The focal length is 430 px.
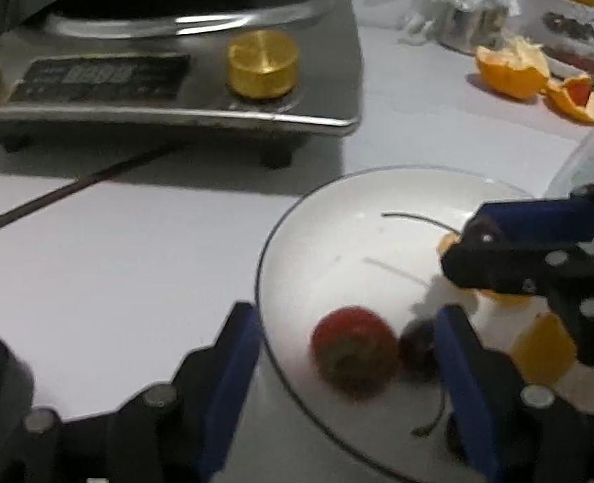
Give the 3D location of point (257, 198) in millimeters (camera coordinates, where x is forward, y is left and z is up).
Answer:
(266, 25, 27)

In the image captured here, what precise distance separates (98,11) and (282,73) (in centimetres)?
20.2

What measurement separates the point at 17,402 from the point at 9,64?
23.7 centimetres

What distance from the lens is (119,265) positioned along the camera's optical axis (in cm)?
21.6

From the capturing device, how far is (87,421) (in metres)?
0.08

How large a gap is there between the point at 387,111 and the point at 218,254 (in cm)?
22.8

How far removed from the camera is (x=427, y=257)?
222 millimetres

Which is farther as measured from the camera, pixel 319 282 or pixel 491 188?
pixel 491 188

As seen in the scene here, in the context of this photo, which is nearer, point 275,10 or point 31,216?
point 31,216

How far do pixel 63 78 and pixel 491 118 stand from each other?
0.38 metres

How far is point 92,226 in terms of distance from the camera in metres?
0.24

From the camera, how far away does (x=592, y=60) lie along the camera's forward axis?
1.491ft

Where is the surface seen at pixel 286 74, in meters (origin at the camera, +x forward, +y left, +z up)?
(0.208, 0.006, 0.086)

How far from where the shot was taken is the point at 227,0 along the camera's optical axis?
0.31 metres

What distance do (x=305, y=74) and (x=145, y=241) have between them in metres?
0.13

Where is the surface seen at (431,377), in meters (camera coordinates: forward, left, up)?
(0.164, -0.054, -0.057)

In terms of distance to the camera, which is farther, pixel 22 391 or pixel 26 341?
pixel 26 341

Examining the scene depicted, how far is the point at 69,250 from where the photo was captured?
8.71 inches

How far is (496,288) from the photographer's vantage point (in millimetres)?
136

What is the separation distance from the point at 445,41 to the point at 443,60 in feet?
0.22

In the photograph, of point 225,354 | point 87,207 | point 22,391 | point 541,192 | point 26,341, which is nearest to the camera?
point 225,354

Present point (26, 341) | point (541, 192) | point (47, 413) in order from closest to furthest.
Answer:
point (47, 413)
point (26, 341)
point (541, 192)

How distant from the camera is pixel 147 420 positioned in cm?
7.5
